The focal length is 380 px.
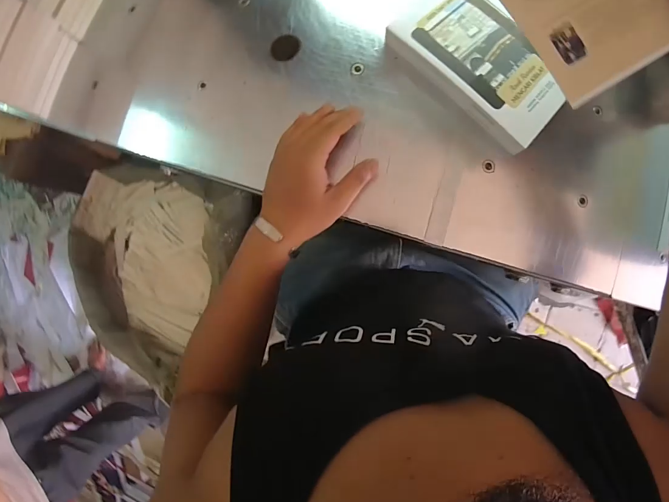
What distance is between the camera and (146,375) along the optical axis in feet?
2.075

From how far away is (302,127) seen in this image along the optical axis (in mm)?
403

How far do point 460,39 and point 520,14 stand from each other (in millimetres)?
166

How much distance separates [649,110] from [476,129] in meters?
0.416

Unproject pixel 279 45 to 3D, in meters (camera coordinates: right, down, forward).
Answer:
(-0.079, -0.252, 0.420)

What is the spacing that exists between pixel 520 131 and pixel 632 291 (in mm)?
294

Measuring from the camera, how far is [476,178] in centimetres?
41.7

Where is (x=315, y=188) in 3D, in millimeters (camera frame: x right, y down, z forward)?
(-20, -63, 383)

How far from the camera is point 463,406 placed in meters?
0.200

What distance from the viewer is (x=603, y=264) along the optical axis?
54.4 cm

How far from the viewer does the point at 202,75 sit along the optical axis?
60.9cm

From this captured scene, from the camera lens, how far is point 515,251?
439 mm

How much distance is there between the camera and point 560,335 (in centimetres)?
112.3

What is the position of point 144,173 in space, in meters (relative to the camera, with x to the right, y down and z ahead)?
(-0.416, -0.154, 0.729)

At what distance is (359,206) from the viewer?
1.437 feet
